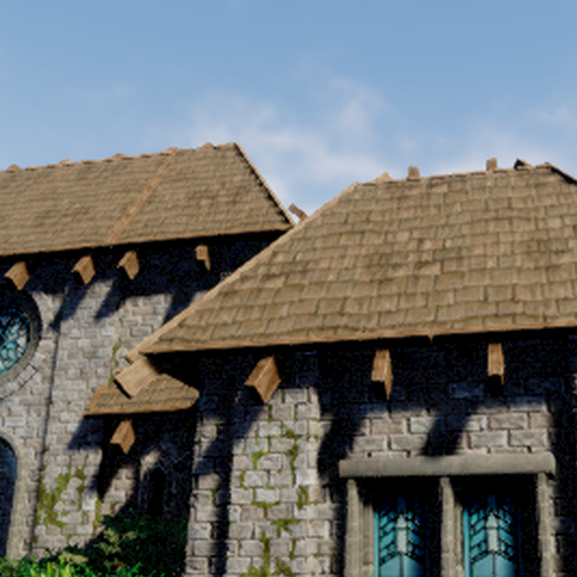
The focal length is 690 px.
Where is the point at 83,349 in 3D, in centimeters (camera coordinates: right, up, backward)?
(-346, -113, -1278)

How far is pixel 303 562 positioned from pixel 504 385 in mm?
2918

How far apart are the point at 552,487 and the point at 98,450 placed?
25.7 ft

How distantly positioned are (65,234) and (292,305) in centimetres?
679

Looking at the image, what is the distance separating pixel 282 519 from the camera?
7.41 meters

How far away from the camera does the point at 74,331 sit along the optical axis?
1297 cm

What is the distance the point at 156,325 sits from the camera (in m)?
12.7

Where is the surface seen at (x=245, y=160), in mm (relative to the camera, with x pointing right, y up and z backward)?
(-750, 2485, -14712)

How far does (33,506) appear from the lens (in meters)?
12.0

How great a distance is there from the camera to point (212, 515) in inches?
311

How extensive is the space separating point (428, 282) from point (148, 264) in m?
6.54

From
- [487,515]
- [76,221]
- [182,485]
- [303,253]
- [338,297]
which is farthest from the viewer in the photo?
[76,221]

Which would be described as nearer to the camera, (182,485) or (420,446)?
(420,446)

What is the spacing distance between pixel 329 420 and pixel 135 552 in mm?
3456

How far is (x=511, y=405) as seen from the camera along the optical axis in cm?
725

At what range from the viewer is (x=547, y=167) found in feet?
32.2

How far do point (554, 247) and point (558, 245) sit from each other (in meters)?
0.06

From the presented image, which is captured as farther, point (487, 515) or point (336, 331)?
point (336, 331)

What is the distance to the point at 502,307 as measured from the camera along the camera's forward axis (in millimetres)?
7404

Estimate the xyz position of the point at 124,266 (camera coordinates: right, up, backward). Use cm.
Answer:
(-266, 29, -1245)

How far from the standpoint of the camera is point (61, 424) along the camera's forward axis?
40.5 ft

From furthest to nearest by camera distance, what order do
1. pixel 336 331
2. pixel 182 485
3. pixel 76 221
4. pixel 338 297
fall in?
pixel 76 221, pixel 182 485, pixel 338 297, pixel 336 331

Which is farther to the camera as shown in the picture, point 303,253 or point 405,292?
point 303,253
